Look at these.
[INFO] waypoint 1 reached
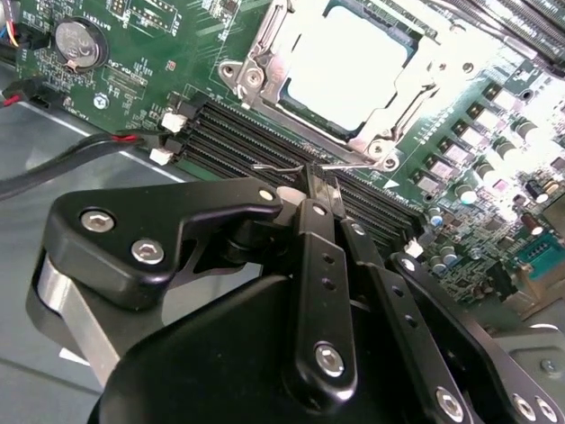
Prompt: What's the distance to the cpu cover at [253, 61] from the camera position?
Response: about 15.9 cm

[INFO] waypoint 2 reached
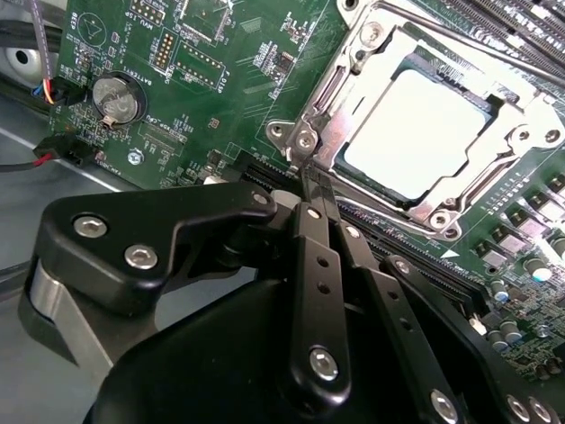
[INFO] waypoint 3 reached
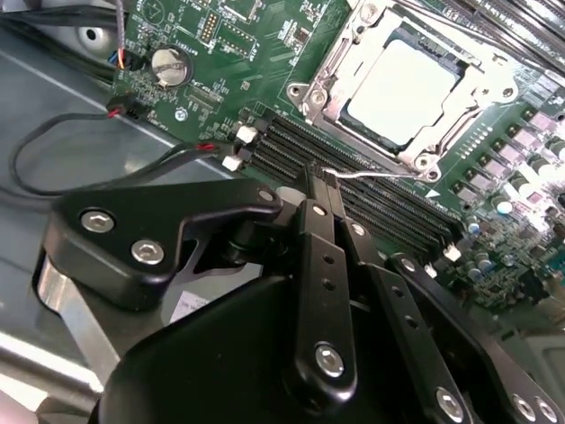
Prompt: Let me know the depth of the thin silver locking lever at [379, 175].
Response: about 21.1 cm

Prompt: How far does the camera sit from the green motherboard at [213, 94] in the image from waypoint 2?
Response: about 14.9 cm

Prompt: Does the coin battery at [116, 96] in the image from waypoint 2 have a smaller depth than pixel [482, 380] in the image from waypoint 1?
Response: nope

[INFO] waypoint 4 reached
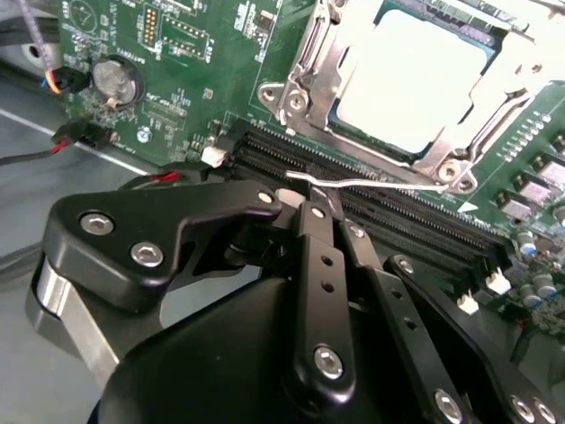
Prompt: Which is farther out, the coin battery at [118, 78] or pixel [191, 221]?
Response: the coin battery at [118, 78]

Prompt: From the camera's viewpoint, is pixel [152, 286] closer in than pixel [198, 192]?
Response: yep

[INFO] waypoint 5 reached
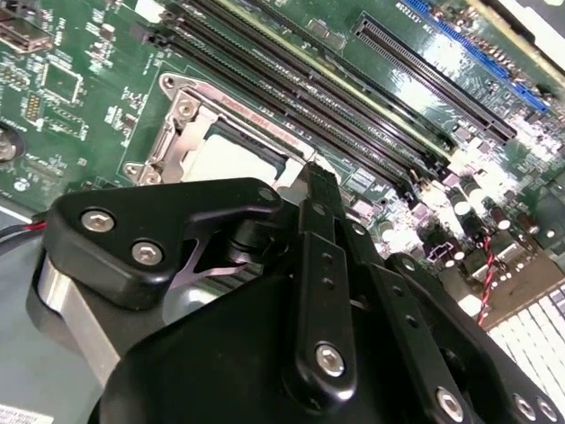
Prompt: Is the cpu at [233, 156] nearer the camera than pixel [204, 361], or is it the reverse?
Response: pixel [204, 361]

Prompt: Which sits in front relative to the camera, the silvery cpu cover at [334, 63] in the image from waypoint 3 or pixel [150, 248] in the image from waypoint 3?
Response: pixel [150, 248] in the image from waypoint 3

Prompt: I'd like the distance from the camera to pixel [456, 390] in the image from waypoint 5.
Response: about 6.9 cm

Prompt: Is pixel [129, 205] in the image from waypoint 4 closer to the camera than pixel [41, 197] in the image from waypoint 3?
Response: yep

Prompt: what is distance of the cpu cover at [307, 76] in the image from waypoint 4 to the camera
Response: about 13.7 cm

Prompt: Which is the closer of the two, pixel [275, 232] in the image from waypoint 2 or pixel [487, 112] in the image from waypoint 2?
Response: pixel [275, 232] in the image from waypoint 2

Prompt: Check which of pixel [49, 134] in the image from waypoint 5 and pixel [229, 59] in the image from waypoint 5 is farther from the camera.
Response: pixel [49, 134] in the image from waypoint 5

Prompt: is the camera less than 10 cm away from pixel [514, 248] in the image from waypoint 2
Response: nope

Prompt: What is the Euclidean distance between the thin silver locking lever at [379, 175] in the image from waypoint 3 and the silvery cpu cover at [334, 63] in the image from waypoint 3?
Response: about 7.0 cm

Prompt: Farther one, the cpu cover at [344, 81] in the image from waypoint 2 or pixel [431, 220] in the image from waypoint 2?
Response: pixel [431, 220] in the image from waypoint 2

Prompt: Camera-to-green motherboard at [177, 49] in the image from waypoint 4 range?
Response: about 14.7 cm

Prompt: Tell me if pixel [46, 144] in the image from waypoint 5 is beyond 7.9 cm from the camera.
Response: yep

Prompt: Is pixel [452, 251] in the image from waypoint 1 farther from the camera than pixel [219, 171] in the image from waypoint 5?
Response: yep

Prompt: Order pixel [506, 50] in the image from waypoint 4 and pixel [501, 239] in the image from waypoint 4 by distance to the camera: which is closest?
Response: pixel [506, 50] in the image from waypoint 4

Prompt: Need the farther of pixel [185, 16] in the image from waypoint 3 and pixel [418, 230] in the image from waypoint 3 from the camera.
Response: pixel [418, 230] in the image from waypoint 3

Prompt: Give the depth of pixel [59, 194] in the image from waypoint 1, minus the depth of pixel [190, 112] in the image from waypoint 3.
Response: -5.8 cm

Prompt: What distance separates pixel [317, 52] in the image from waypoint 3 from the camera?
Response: about 18.3 cm

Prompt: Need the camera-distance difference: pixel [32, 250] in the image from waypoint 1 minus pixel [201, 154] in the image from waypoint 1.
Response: about -6.2 cm

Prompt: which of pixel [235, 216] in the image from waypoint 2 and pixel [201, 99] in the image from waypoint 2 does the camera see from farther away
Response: pixel [201, 99] in the image from waypoint 2

